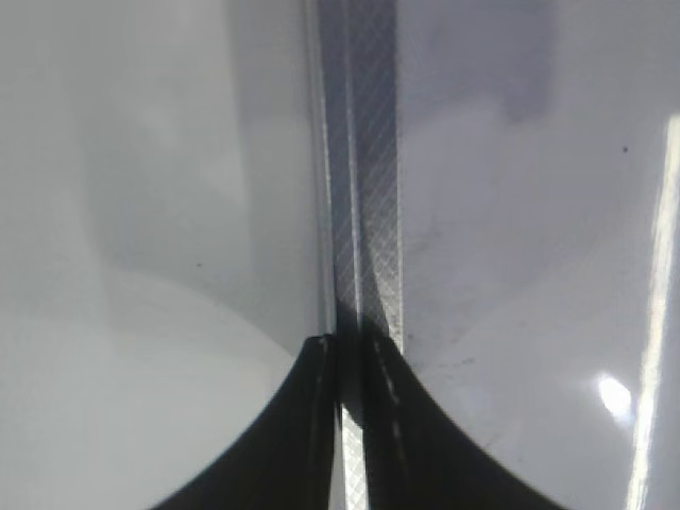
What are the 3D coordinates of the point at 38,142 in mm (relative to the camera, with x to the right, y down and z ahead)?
(-56, -18, 98)

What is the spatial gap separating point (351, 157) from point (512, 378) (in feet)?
0.22

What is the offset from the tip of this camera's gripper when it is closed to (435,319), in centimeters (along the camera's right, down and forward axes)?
(1.9, -1.3, -0.1)

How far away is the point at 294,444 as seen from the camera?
7.6cm

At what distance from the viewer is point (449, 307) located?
0.391 feet

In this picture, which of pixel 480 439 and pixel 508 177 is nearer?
pixel 508 177

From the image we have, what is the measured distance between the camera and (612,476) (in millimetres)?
145

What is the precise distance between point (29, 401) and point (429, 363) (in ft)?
0.29

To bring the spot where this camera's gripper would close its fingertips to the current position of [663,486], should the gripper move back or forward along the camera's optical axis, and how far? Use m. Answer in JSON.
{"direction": "forward", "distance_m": 0.030}

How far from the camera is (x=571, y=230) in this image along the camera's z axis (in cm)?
12.0

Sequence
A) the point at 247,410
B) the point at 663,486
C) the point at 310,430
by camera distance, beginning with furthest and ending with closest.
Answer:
the point at 663,486 → the point at 247,410 → the point at 310,430

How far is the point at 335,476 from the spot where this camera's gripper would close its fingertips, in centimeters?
2.8

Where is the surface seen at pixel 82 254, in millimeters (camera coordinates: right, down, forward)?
(-51, 3, 105)

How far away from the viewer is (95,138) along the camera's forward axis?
100 millimetres

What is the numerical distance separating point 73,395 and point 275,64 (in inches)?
3.21

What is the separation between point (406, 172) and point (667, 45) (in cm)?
6.3

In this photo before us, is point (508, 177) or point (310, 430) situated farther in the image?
point (508, 177)

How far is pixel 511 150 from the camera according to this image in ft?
0.36

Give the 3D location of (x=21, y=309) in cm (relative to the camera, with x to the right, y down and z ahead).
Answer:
(-6.4, 1.4, 10.6)

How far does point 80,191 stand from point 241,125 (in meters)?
0.03

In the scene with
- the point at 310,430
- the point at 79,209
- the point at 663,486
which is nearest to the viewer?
the point at 310,430

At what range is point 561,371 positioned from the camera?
131mm

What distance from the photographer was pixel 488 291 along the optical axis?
4.74 inches

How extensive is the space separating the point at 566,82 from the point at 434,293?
0.05 meters

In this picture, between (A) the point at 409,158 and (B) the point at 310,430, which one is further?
(A) the point at 409,158

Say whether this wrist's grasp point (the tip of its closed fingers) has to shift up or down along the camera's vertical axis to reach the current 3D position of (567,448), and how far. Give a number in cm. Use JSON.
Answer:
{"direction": "down", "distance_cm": 2.4}

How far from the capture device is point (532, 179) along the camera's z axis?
0.373ft
